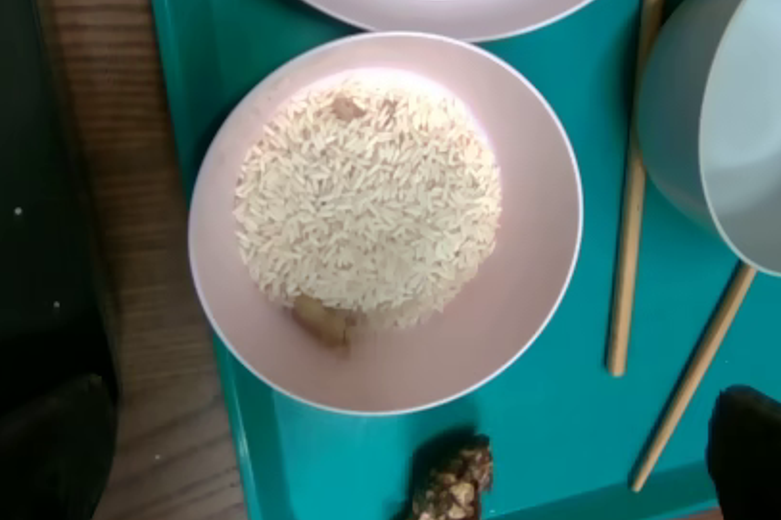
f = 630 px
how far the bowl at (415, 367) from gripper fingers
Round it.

Roughly 0.12 metres

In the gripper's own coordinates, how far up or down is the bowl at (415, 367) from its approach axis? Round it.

Down by 0.08 metres

